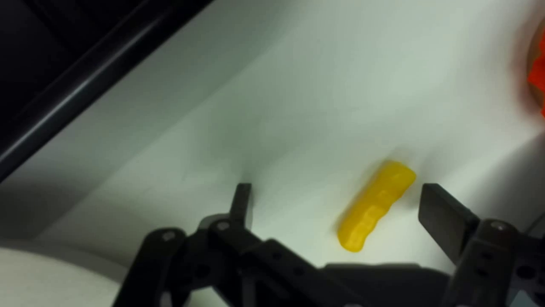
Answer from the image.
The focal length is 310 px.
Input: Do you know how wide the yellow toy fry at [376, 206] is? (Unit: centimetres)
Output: 1.7 centimetres
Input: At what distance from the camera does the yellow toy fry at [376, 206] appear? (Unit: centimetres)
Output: 16.3 centimetres
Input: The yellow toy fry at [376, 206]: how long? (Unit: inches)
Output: 2.1 inches
